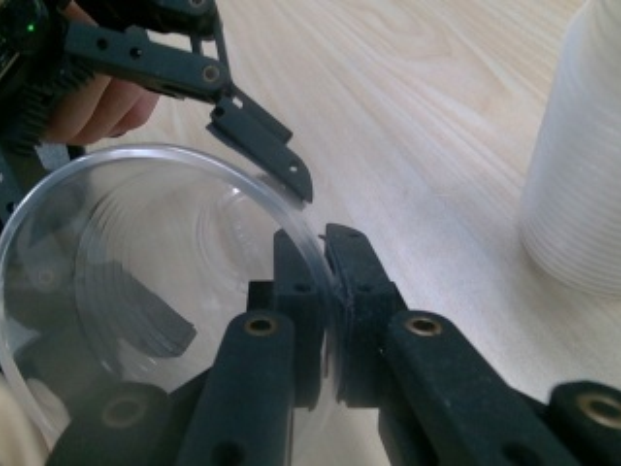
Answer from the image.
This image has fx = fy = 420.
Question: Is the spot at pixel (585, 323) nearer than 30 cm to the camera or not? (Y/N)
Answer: Y.

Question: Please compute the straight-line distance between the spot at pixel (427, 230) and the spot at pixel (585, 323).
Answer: 7.4 cm.

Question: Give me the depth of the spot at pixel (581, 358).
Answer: 17.0 cm.

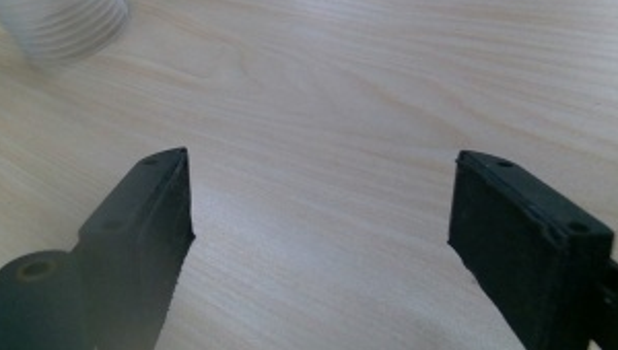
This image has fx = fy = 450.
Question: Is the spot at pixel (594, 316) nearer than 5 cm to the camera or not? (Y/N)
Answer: N.

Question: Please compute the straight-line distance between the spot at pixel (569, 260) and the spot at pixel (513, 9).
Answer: 18.3 cm.

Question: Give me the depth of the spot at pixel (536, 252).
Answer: 7.6 cm.

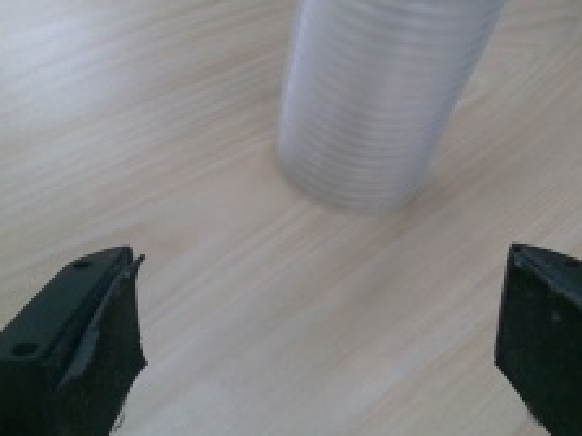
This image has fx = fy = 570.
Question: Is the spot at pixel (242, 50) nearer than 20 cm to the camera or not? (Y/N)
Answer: N.

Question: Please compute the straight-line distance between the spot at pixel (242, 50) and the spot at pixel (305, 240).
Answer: 12.8 cm.

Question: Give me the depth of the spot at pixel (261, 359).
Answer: 19.8 cm.

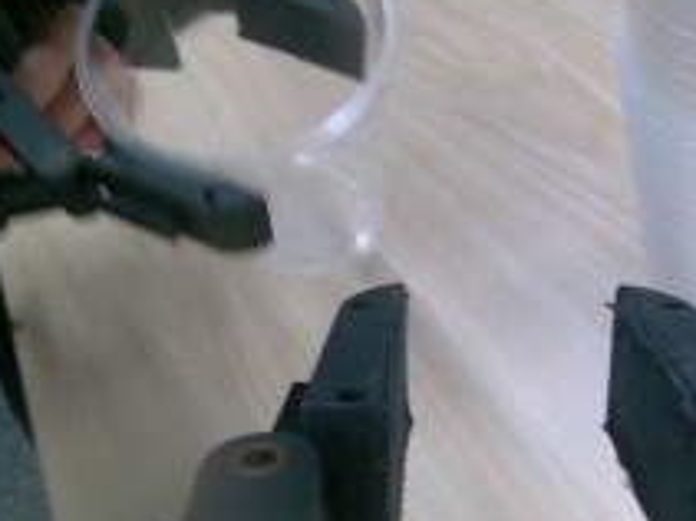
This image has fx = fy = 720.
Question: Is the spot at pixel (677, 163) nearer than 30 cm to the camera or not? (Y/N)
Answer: Y.

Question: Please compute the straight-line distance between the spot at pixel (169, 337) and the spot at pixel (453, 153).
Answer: 14.0 cm.

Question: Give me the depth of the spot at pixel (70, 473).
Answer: 28.3 cm.

